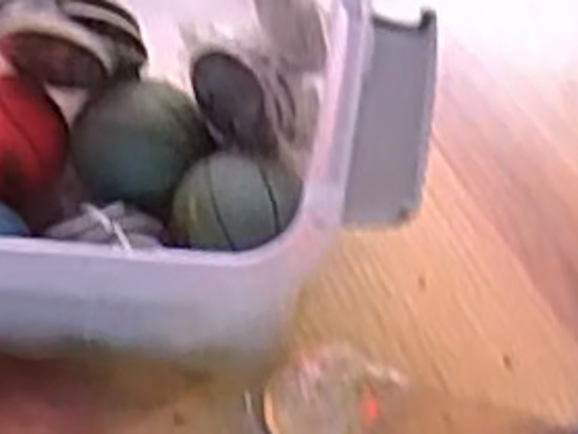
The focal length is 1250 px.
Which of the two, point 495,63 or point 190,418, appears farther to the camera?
point 495,63

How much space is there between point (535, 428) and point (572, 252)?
81mm

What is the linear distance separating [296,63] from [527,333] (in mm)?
152

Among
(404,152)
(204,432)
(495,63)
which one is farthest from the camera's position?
(495,63)

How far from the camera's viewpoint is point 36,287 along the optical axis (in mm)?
411

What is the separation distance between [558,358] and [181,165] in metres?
0.179

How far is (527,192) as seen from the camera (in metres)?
0.560

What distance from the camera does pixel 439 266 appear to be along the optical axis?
21.50 inches

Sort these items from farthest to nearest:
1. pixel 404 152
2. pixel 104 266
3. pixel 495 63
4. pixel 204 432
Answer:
pixel 495 63 → pixel 204 432 → pixel 404 152 → pixel 104 266

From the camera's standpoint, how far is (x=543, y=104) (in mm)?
586

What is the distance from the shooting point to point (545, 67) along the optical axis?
0.596 metres

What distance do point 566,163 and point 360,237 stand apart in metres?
0.102

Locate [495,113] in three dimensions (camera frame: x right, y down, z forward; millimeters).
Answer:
(98, -49, 585)

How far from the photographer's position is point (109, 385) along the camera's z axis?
53.2 centimetres

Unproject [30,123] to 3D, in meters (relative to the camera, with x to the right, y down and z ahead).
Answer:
(-0.105, -0.038, 0.524)

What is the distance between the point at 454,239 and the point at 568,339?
6.7cm

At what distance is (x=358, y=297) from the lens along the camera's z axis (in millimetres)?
544

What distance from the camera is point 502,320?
53.5 cm

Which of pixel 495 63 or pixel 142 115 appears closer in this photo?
pixel 142 115

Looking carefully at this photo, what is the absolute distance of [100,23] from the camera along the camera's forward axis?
52.1 cm

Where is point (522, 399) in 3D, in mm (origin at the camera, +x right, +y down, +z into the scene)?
(98, 77, 523)

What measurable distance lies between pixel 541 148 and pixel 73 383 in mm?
231
